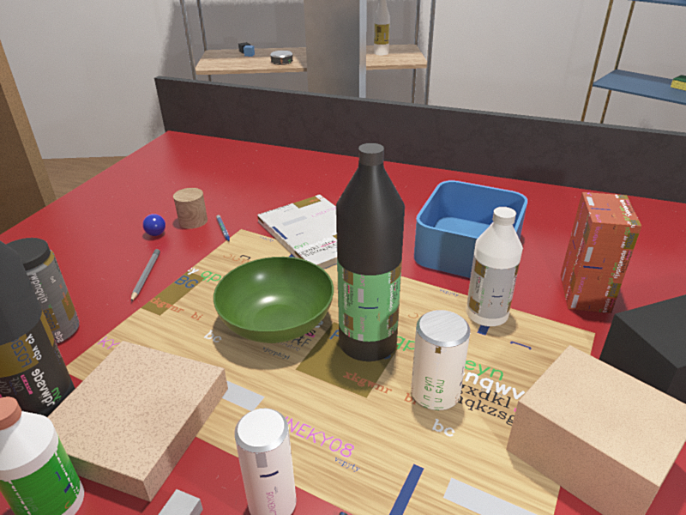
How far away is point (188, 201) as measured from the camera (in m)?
1.071

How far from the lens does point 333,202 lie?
3.882ft

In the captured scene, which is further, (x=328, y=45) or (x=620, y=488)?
(x=328, y=45)

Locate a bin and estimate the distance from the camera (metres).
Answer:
(460, 217), 1.114 metres

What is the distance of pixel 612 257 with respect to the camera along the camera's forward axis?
82.0 centimetres

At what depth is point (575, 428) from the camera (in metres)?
0.589

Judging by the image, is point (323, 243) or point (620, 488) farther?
point (323, 243)

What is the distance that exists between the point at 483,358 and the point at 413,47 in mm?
1803

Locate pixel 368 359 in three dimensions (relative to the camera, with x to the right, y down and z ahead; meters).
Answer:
(0.036, 0.146, 0.794)

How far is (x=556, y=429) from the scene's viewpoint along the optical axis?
598 millimetres

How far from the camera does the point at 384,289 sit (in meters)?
0.727

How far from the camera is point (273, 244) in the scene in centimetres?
105.4

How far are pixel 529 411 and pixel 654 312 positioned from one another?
0.263 m

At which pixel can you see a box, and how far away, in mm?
[598,251], 818 mm

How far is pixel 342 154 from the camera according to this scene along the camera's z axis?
4.532 ft

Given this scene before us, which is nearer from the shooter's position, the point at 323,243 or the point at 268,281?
the point at 268,281

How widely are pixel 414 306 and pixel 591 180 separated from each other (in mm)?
580

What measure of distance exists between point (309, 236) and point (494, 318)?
38.0 centimetres

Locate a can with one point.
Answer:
(266, 462)

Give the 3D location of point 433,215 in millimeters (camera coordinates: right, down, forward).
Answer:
(176, -81, 1071)

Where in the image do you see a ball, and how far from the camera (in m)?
(153, 225), 1.056 m
